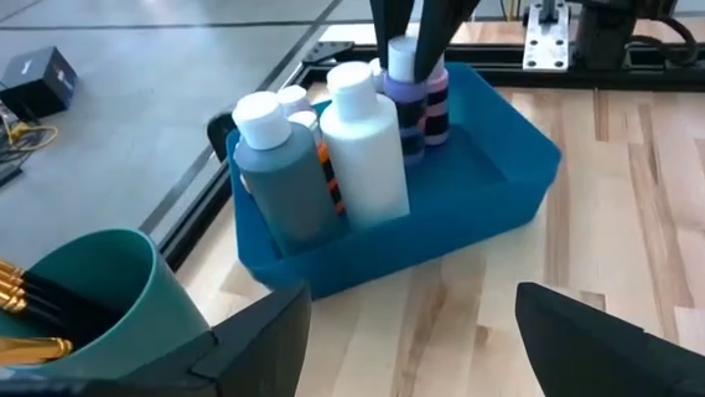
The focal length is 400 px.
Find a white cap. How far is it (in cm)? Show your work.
Location: (259, 119)
Edge pixels: (248, 94), (274, 147)
Size in the image = √((274 − 248)² + (147 − 94)²) = 59 px
True size ≈ 3.3 cm
Distance from the camera = focal length × true size / size in the image = 400 × 3.3 / 59 = 22.4 cm
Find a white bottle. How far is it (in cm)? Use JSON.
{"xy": [358, 122], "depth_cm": 24.1}
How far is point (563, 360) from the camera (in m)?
0.084
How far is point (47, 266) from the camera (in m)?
0.229
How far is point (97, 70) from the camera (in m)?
2.784
